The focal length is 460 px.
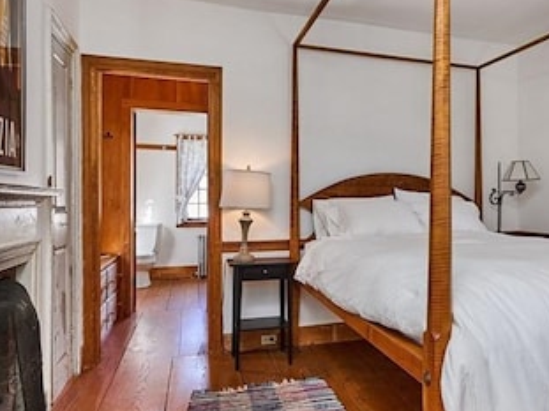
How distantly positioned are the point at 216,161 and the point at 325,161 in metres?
0.82

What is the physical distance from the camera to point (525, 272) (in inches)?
58.8

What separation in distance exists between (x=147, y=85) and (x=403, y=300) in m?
3.88

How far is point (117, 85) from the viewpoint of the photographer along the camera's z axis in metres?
4.68

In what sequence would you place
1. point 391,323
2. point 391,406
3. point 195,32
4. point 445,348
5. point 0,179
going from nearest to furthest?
1. point 445,348
2. point 391,323
3. point 0,179
4. point 391,406
5. point 195,32

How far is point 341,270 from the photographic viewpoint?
2.36m

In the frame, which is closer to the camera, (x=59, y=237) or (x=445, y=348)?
(x=445, y=348)

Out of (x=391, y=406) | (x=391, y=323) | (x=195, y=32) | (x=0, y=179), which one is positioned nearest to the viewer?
(x=391, y=323)

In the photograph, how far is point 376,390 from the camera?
261 centimetres

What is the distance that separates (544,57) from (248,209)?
112 inches

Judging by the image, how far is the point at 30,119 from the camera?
2.33m

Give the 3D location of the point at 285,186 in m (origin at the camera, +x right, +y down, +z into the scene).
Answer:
(0.11, -0.15, 3.54)

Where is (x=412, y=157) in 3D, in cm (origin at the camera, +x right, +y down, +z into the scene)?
(116, -40, 369)

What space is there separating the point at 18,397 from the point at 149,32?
96.8 inches

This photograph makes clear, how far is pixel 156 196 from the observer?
7046mm

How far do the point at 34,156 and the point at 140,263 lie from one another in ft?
12.8

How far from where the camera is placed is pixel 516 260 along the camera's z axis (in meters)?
1.75

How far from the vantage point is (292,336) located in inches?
126

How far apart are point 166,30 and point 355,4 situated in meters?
1.36

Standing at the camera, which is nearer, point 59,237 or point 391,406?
point 391,406

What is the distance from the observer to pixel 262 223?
139 inches

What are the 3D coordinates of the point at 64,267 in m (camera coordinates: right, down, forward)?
(-1.21, 0.36, 2.99)
